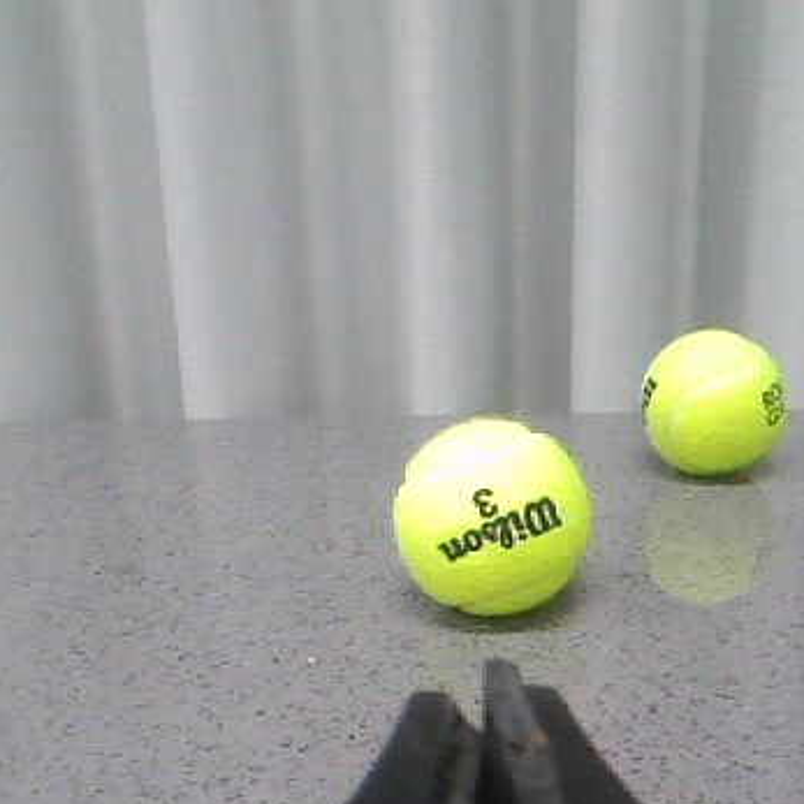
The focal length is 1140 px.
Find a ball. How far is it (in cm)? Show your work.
Position in the image: (492, 496)
Edges: (492, 418), (492, 615)
Size in the image = 615 - 418 = 197 px
Real size ≈ 6.5 cm
Depth = focal length × real size / size in the image = 1140 × 6.5 / 197 = 37.6 cm
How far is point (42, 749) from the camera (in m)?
0.317
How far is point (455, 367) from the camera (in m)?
0.646
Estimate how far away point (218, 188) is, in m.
0.619
